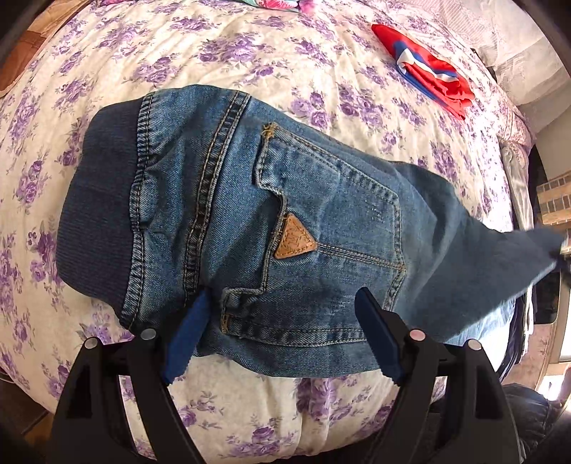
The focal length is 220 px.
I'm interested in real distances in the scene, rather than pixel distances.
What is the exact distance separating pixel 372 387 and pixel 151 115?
25.5 centimetres

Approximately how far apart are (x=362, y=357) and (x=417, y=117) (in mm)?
308

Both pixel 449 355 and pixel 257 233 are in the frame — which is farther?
pixel 257 233

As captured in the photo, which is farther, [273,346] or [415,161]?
[415,161]

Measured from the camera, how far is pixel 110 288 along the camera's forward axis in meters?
0.08

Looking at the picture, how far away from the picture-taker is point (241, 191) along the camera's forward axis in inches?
3.95

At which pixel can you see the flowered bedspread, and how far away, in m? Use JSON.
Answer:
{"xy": [250, 61], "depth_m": 0.158}

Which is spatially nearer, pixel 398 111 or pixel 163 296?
pixel 163 296

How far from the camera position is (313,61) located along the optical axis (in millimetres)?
183

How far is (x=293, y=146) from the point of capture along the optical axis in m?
0.11

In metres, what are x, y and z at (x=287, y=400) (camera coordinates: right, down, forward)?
(0.002, 0.118, 0.124)

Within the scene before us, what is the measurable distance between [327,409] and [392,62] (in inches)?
18.42

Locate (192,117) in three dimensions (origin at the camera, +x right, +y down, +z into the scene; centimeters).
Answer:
(-4.7, -6.1, 9.5)

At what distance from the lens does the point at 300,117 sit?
16.2 centimetres

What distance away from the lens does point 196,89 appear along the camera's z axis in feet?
0.31

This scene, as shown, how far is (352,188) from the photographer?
0.12 metres

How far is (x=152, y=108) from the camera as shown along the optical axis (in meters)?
0.08

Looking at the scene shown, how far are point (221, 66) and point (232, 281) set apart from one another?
0.18m
